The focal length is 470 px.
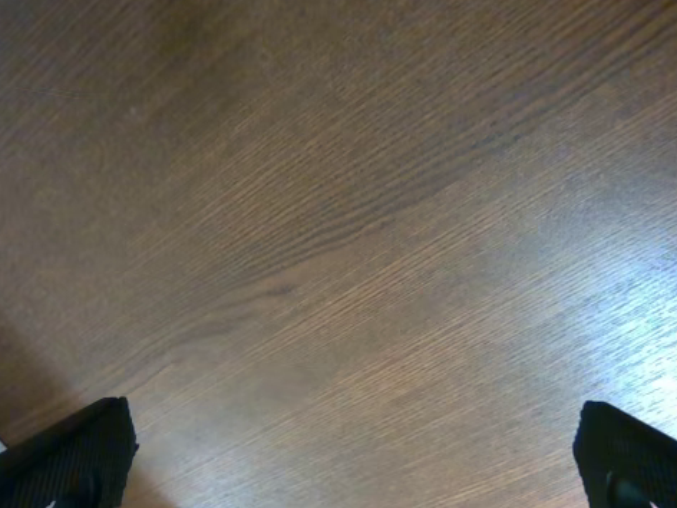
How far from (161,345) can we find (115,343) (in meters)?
0.035

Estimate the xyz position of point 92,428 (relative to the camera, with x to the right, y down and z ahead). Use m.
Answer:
(-0.043, 0.031, 0.083)

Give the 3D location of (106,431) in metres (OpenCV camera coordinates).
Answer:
(-0.043, 0.033, 0.087)

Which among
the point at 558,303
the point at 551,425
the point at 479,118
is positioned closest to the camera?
the point at 479,118

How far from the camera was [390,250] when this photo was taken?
27.7 centimetres

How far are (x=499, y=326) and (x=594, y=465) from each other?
19.9cm

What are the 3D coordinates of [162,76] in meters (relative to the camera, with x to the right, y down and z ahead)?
(-0.102, -0.103, 0.271)

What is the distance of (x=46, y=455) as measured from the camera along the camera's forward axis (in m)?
0.071

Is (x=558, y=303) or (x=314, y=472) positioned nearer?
(x=558, y=303)

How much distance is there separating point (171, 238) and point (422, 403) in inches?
7.63

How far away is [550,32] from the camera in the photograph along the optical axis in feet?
0.760

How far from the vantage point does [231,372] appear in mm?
319

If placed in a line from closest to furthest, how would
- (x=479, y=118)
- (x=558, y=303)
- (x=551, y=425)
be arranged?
(x=479, y=118) < (x=558, y=303) < (x=551, y=425)

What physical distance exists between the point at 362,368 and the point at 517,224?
13.1 centimetres

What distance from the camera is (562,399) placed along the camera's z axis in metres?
0.285

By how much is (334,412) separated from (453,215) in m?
0.154

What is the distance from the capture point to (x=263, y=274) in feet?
0.970

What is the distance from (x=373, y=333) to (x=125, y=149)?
191 millimetres

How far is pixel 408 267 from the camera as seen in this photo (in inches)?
10.97

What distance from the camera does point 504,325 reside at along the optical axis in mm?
278

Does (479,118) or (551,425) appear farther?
(551,425)

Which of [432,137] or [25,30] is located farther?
[25,30]

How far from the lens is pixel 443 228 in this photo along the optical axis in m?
0.269
